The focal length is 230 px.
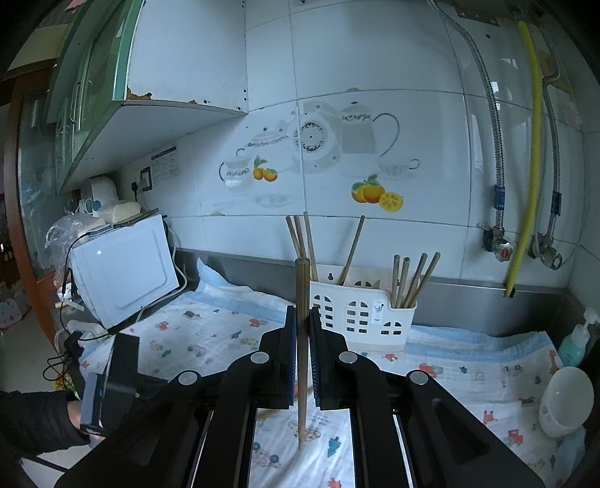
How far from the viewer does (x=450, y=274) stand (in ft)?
1.267

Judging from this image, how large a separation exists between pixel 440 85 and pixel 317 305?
0.464 m

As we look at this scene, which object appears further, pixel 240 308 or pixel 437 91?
pixel 240 308

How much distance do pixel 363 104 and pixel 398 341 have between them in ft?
1.421

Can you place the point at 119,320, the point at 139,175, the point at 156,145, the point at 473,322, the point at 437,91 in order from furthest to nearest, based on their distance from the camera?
the point at 139,175
the point at 156,145
the point at 119,320
the point at 473,322
the point at 437,91

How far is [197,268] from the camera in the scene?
0.621 metres

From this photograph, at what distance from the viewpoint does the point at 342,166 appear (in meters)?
0.411

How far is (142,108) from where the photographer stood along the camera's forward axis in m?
0.245

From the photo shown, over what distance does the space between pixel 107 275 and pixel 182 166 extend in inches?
14.95

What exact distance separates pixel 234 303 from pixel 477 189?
605 millimetres

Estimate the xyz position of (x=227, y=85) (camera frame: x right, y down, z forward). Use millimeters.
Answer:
(-149, -355, 368)

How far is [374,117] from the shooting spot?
34.9 centimetres

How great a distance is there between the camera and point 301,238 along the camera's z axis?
1.150 feet

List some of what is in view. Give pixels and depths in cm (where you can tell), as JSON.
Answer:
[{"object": "white cup", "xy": [566, 402]}, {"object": "soap bottle", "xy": [578, 338]}, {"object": "white microwave", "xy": [124, 270], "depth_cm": 49.3}, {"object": "green-edged wall cupboard", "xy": [124, 67]}, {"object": "yellow gas hose", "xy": [534, 149]}, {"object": "printed cloth", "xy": [468, 375], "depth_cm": 27.8}]

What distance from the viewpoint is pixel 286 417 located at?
0.906ft

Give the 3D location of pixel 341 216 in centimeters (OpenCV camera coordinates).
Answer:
(8.3, -7.8, 44.9)

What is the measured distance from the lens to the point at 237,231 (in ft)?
1.894

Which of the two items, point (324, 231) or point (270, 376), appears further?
point (324, 231)
